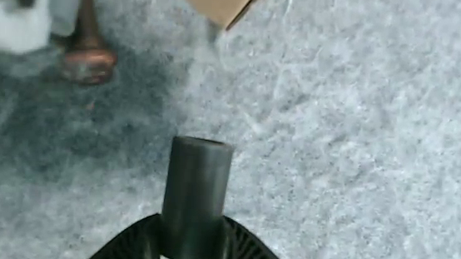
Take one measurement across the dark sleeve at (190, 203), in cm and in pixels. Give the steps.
Actual size ~ 1.8 cm
Endpoints: (163, 200), (222, 208)
Size in the image = sqrt((222 - 163)**2 + (208 - 200)**2) = 60 px
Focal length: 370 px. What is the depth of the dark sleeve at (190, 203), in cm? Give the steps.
Distance from the camera = focal length * actual size / size in the image = 370 * 1.8 / 60 = 11.1 cm
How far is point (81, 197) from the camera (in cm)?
15.4
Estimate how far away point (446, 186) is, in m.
0.201
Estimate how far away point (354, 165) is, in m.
0.187
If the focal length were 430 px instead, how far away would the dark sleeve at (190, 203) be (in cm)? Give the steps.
Distance from the camera = focal length * actual size / size in the image = 430 * 1.8 / 60 = 12.9 cm
